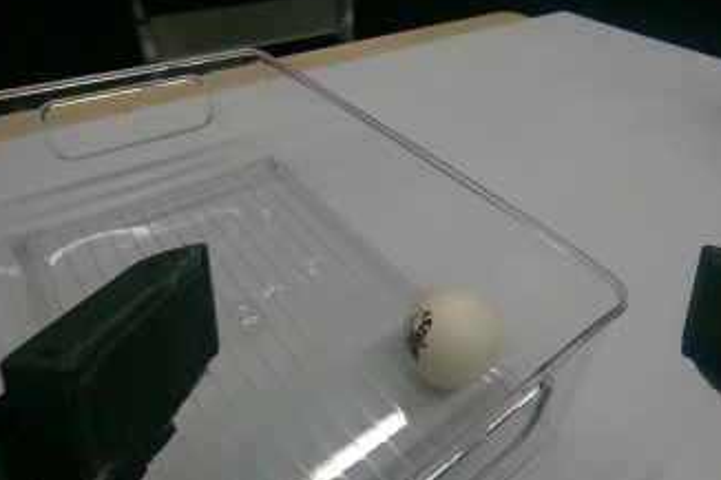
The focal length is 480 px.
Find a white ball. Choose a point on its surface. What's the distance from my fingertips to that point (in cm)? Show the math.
Where the fingertips would meet: at (448, 262), depth ≈ 11.4 cm
White ball: at (450, 324), depth ≈ 18.3 cm
Forward = object depth - fingertip depth = 18.3 - 11.4 = 6.9 cm
Right of the fingertips ≈ 0.7 cm
Down from the fingertips ≈ 2.8 cm
Total distance = sqrt(forward^2 + right^2 + down^2) = sqrt(6.9^2 + 0.7^2 + 2.8^2) = 7.5 cm
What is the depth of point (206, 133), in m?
0.316
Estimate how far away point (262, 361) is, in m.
0.213
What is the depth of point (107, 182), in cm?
31.1
